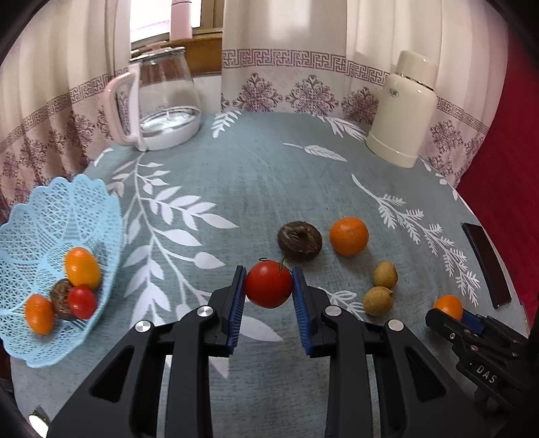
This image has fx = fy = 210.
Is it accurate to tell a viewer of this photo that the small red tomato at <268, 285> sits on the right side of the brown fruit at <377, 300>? no
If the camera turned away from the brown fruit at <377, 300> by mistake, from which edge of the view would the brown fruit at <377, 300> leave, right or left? right
